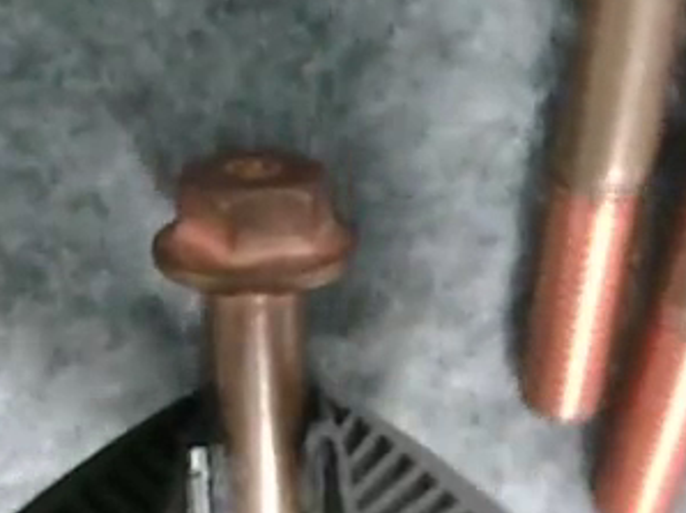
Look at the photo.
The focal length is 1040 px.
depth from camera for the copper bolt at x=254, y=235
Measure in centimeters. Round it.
It's about 11 cm away.
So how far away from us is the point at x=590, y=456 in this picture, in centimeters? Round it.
Depth: 16 cm.
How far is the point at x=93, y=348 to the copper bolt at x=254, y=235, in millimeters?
Close to 43 mm.
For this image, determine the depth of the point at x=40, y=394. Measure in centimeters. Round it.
Around 15 cm.
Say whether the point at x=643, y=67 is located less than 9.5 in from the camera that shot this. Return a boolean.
True
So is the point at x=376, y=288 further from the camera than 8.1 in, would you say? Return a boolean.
False
